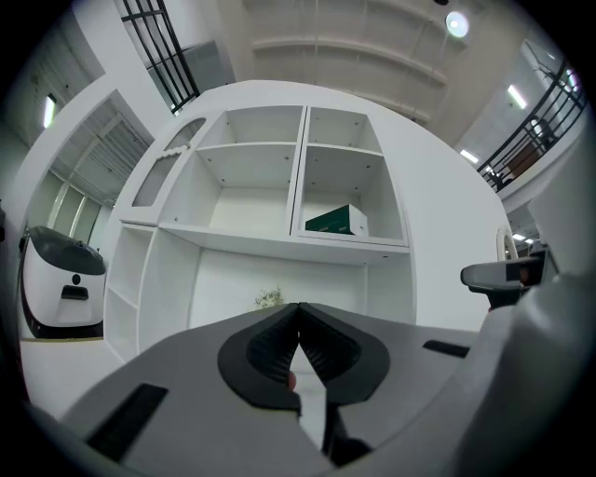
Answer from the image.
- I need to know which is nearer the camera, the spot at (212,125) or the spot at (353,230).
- the spot at (353,230)
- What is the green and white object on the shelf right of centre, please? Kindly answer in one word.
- Box
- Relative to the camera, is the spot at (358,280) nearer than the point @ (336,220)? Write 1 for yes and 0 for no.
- 0
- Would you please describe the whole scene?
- A wide-angle view from a gripper shows a white cabinet with mostly empty shelves, one of which holds a green and white item. A small sprig of greenery is visible beyond the black gripper fingers, and a white appliance with a dark top stands on the left. Above are a pale ceiling with lights and black railings on both sides.
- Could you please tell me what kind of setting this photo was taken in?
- An indoor room with white furniture
